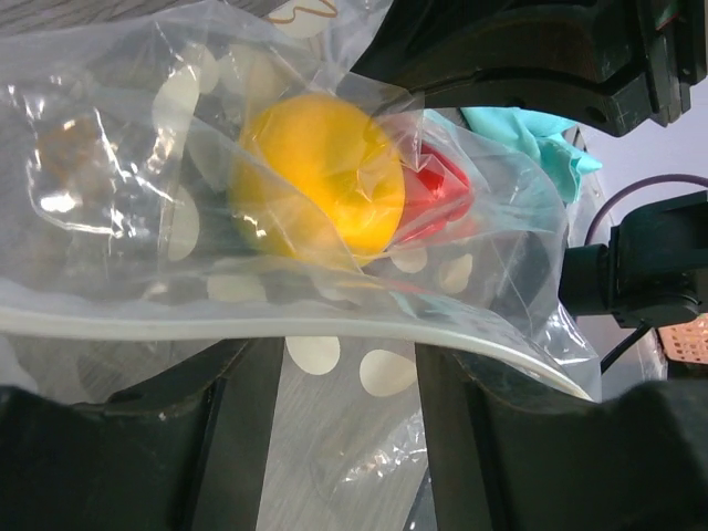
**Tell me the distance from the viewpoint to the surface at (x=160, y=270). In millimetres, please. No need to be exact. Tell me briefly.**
The surface at (x=160, y=270) is at a depth of 165 mm.

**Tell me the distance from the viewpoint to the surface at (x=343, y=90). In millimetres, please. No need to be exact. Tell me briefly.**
The surface at (x=343, y=90) is at a depth of 190 mm.

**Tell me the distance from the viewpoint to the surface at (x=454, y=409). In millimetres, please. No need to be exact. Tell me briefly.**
The surface at (x=454, y=409) is at a depth of 89 mm.

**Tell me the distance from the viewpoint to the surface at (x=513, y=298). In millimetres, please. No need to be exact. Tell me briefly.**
The surface at (x=513, y=298) is at a depth of 352 mm.

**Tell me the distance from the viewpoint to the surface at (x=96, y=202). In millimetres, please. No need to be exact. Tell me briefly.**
The surface at (x=96, y=202) is at a depth of 152 mm.

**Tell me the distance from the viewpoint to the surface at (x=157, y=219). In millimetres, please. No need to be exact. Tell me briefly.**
The surface at (x=157, y=219) is at a depth of 165 mm.

